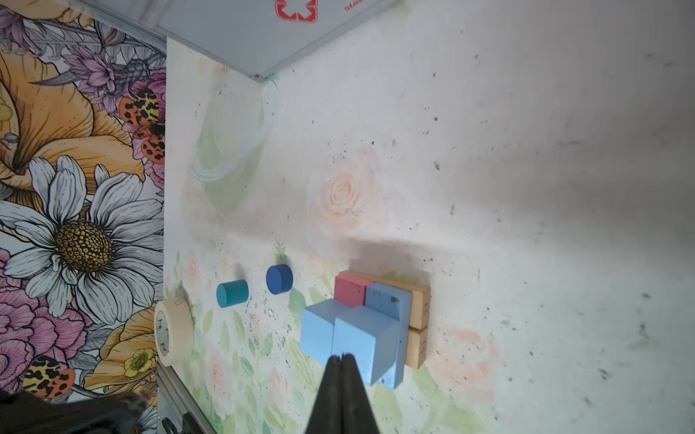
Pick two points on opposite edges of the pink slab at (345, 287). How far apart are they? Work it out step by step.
Actual span ~ 2.7 cm
Opposite edges: (334, 282), (365, 296)
Span in the image = sqrt((365 - 334)**2 + (296 - 282)**2) = 34 px
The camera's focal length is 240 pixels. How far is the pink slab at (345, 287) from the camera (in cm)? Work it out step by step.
Depth = focal length * actual span / span in the image = 240 * 2.7 / 34 = 19.1 cm
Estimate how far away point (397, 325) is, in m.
0.157
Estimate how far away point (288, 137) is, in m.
0.273
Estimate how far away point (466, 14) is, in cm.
15.7
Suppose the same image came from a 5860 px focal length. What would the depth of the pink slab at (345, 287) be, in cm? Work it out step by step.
Depth = focal length * actual span / span in the image = 5860 * 2.7 / 34 = 465.4 cm
